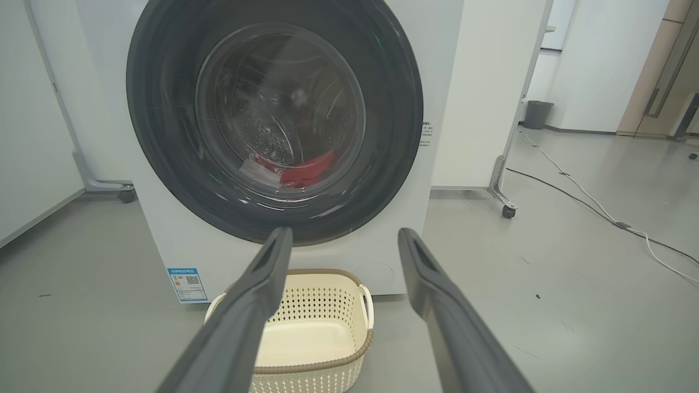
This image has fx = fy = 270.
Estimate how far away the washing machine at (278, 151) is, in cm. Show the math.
True span ≈ 57.8 cm
Edge pixels: (122, 151), (436, 151)
Apparent span = 436 - 122 = 314 px
Distance from the camera = focal length × true span / apparent span = 270 × 57.8 / 314 = 49.7 cm
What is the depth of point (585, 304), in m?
0.741
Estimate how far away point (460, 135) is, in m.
1.135
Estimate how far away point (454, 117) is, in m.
1.092
